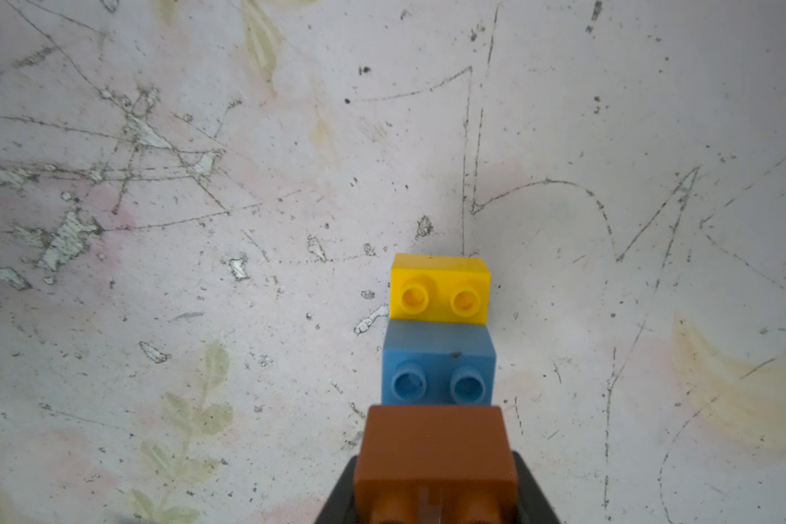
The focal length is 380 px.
Prompt: what's the in-plane offset to the brown brick at pixel column 433, row 445 from the tool tip's line
In m, please.
Response: 0.001 metres right and 0.021 metres up to line up with the brown brick at pixel column 433, row 445.

Prompt: Depth of the brown brick at pixel column 433, row 445 from the viewer? In m, please.
Response: Close to 0.079 metres.

